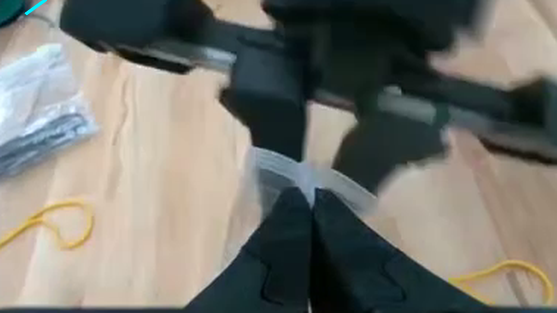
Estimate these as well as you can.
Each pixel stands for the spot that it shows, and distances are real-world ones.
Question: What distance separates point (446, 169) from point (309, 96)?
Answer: 183 millimetres

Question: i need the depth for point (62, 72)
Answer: 436 millimetres

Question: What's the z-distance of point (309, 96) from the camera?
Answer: 162 millimetres

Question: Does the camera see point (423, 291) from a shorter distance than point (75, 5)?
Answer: Yes

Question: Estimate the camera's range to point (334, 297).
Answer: 76 millimetres

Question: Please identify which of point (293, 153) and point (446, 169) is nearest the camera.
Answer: Point (293, 153)

